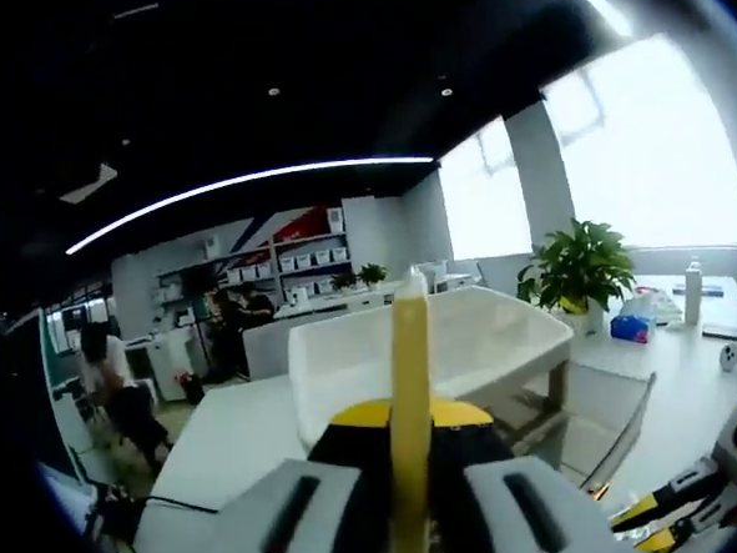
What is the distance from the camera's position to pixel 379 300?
114.67 inches

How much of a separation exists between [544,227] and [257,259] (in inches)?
184.23

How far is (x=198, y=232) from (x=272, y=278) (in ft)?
6.054

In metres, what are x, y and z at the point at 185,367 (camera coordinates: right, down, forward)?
(-2.235, 1.029, 2.448)

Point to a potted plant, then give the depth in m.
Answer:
(579, 264), 0.576 m

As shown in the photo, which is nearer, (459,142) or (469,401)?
(469,401)

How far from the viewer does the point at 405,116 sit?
2.809 meters

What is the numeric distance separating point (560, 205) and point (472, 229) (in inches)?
62.59

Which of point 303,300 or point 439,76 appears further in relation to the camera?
point 303,300

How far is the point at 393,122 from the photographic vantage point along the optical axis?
2951 mm

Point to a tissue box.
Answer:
(630, 330)

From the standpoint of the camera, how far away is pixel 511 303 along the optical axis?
0.795ft

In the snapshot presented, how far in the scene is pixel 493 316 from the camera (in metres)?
0.238

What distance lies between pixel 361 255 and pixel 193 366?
364.3 centimetres

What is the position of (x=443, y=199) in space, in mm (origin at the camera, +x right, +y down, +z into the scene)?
(1210, -1290, 4094)

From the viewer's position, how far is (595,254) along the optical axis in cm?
53.6

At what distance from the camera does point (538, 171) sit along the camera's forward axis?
2.129m

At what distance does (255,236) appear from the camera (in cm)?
479.2

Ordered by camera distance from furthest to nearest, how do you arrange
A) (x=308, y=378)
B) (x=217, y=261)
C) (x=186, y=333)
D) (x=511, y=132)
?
(x=217, y=261), (x=186, y=333), (x=511, y=132), (x=308, y=378)
